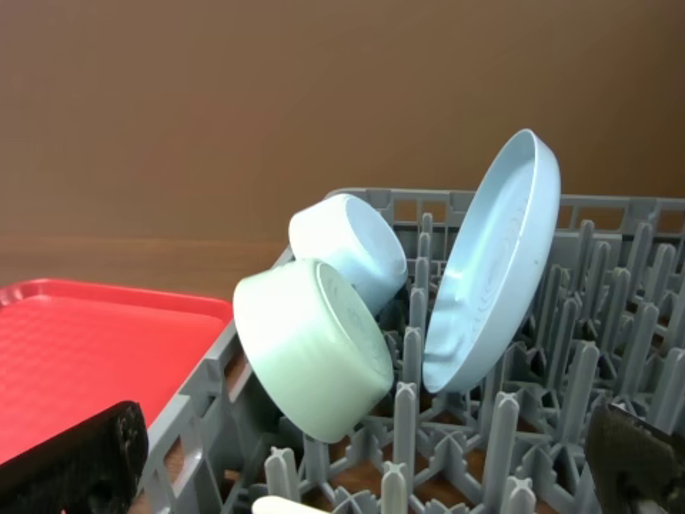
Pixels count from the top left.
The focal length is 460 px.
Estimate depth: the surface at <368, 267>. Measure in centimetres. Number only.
36.9

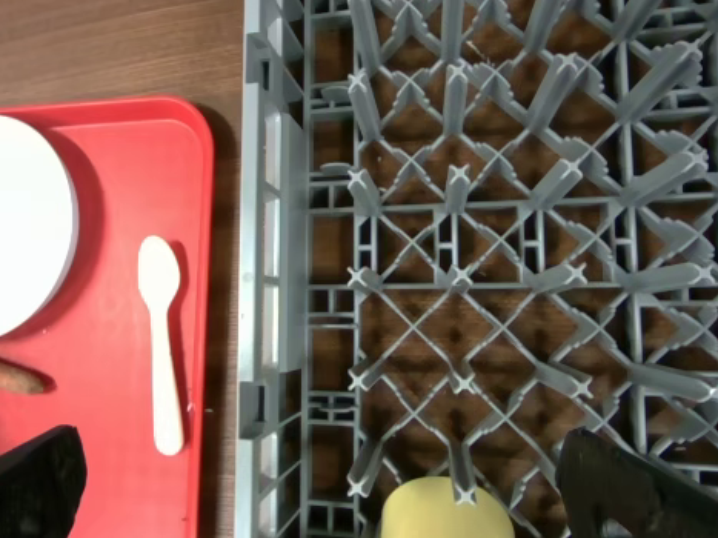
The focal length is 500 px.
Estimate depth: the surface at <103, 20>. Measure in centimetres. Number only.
39.8

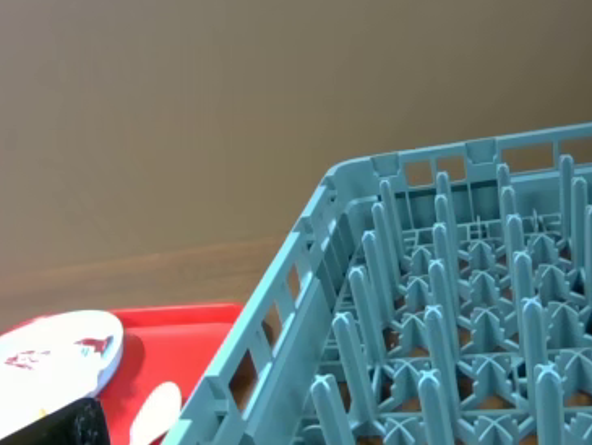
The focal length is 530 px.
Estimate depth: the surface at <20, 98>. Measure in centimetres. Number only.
67.0

